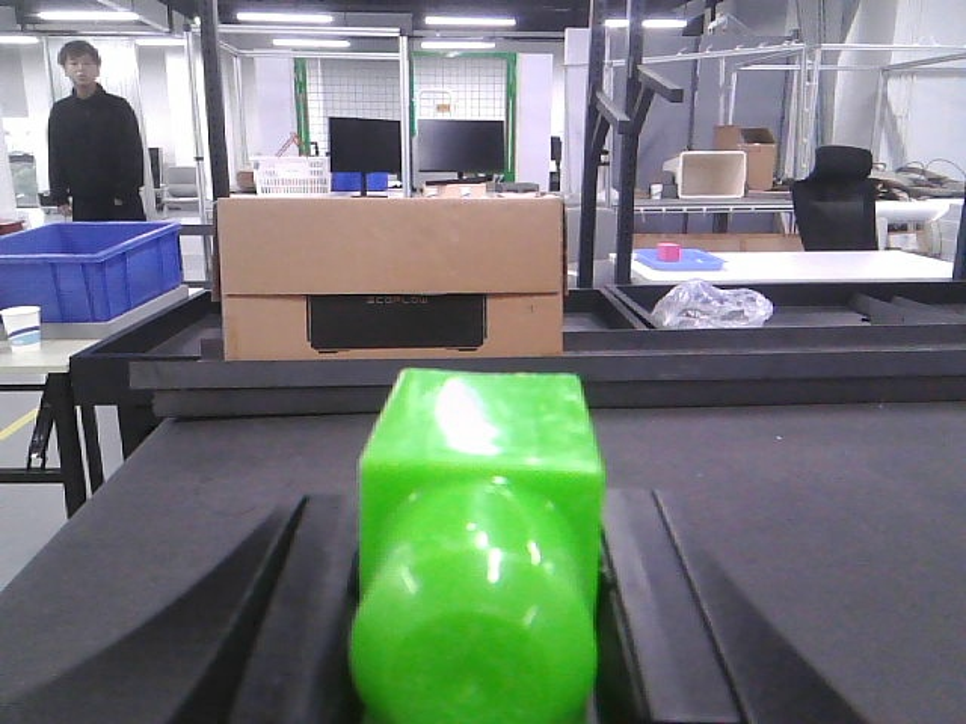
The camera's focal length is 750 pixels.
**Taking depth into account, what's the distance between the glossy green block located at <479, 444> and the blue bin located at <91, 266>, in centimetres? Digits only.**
159.6

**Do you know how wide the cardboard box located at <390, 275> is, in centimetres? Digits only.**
21.3

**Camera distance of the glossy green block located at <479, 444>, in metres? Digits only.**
0.097

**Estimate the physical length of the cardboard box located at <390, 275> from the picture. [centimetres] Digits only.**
44.9

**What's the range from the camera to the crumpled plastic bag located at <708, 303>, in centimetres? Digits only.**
176.1

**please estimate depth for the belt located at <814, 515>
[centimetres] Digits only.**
73.5

